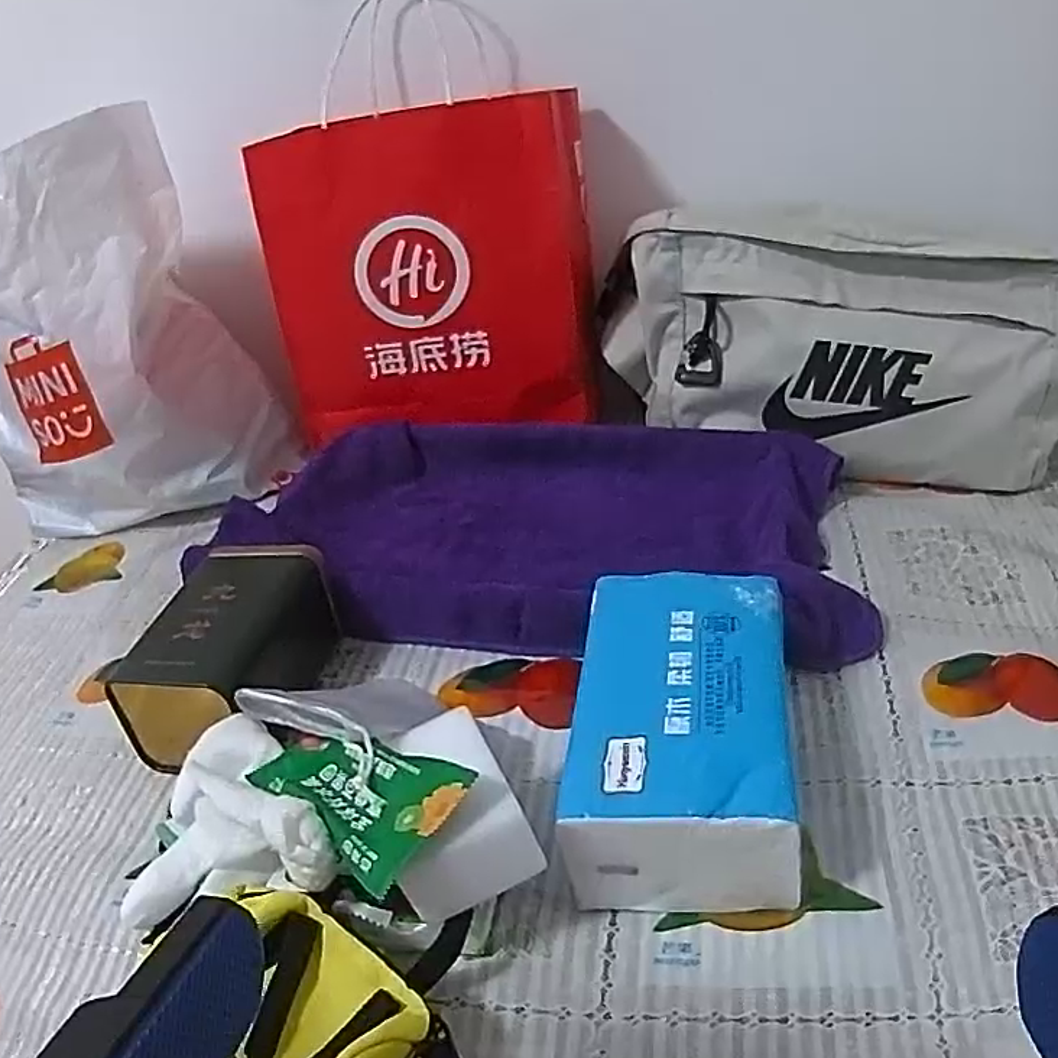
Taking the blue tissue pack at column 682, row 739 as the reference, is the grey Nike bag at column 863, row 356 farther or closer from the camera's point of view? -> farther
To put the yellow pouch at column 328, row 1035 where the grey Nike bag at column 863, row 356 is, should it go right or left in the photo? -> right
left or right: which way does the red paper bag at column 429, row 276 go to reach the white Miniso bag at column 90, row 349? -> left
